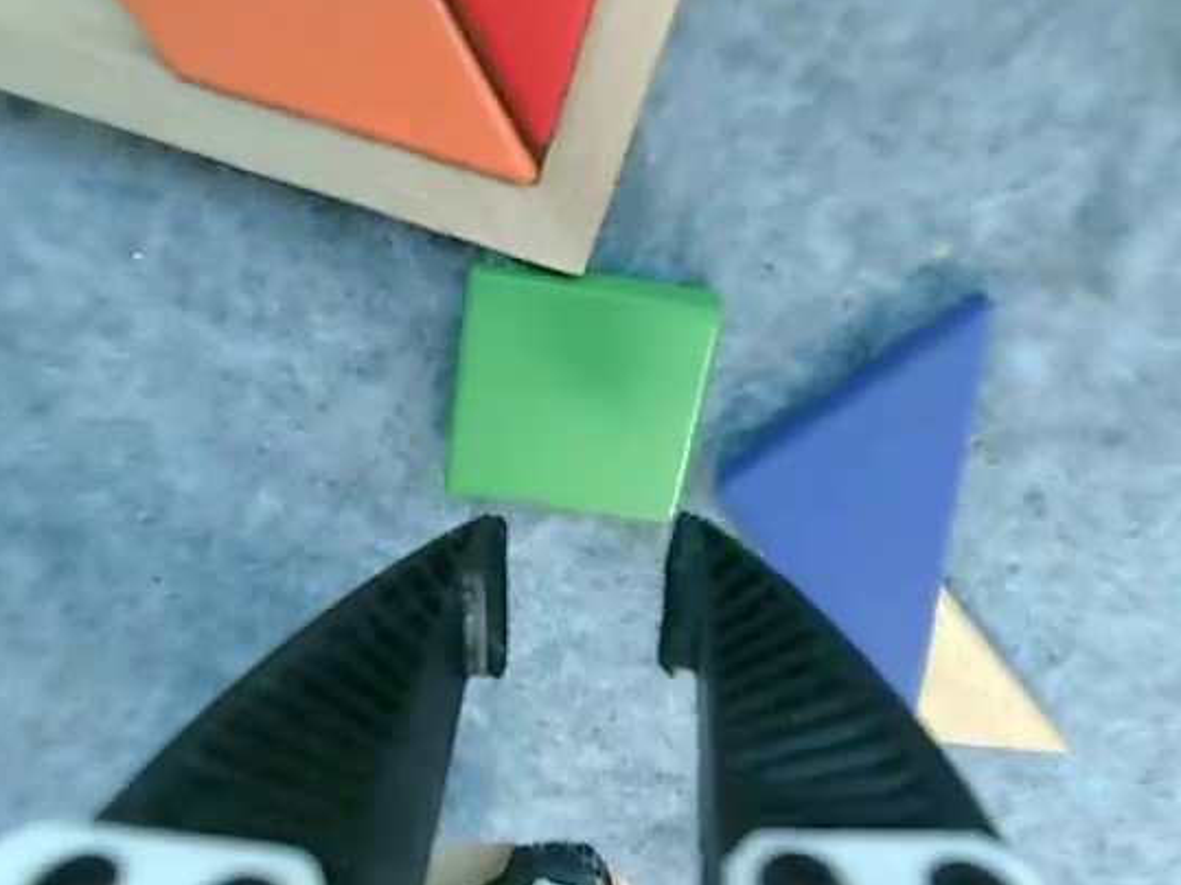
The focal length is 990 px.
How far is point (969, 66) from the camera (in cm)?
12.9
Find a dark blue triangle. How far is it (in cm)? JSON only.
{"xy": [868, 472], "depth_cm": 14.3}
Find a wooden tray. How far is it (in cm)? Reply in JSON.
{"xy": [616, 125], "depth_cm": 12.4}
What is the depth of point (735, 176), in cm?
13.5
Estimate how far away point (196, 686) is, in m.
0.17
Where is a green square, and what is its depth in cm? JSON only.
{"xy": [583, 384], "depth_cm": 13.8}
